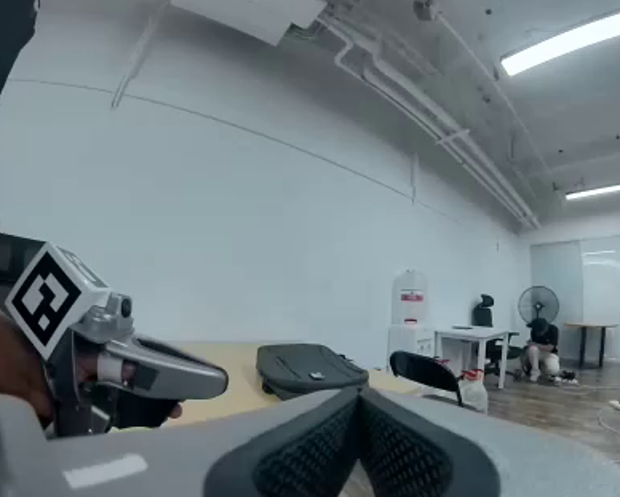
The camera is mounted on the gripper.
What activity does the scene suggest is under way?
Someone seems to be using hand-held grippers at a table, perhaps getting ready to handle the item lying on it.
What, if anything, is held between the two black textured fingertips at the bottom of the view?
Nothing is visibly held between the fingertips.
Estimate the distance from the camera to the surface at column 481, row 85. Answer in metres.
2.08
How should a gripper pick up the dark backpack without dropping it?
Grip it firmly by a strap or top handle and lift slowly, since its soft body can sag and shift.
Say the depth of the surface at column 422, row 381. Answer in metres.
1.02
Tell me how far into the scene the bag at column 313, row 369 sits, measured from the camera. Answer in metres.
0.80
